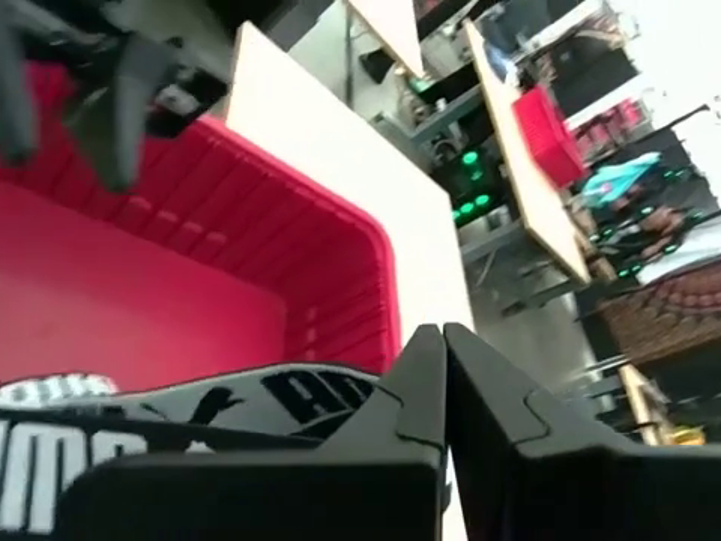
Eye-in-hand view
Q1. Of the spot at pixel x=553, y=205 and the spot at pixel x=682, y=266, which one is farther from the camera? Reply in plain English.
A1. Measured from the camera, the farther of the spot at pixel x=682, y=266 and the spot at pixel x=553, y=205 is the spot at pixel x=682, y=266.

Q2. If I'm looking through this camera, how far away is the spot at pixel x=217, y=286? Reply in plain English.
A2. The picture puts the spot at pixel x=217, y=286 at a depth of 2.1ft.

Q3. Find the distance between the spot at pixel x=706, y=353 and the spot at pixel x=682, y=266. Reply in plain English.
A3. The straight-line distance between the spot at pixel x=706, y=353 and the spot at pixel x=682, y=266 is 2.2ft.

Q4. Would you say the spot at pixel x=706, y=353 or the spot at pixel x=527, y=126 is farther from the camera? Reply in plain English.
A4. When the spot at pixel x=706, y=353 and the spot at pixel x=527, y=126 are compared by camera distance, the farther is the spot at pixel x=706, y=353.

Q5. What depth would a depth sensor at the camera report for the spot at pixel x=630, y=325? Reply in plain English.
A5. From the look of it, the spot at pixel x=630, y=325 is 12.3ft from the camera.

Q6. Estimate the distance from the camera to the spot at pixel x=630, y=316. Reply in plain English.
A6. From the look of it, the spot at pixel x=630, y=316 is 12.4ft from the camera.

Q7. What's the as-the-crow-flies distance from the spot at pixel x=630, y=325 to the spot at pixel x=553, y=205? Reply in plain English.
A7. The estimated distance from the spot at pixel x=553, y=205 to the spot at pixel x=630, y=325 is 5.6ft.

